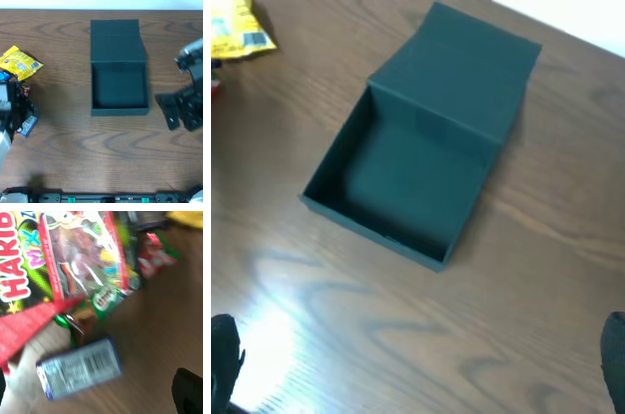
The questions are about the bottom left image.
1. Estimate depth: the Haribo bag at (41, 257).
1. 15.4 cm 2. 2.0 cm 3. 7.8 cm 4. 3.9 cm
1
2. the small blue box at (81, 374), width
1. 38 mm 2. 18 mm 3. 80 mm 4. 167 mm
1
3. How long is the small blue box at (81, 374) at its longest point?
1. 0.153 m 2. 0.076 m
2
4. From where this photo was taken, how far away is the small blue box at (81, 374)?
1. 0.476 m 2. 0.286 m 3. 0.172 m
3
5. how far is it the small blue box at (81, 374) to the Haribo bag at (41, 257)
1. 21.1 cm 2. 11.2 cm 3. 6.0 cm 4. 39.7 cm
2
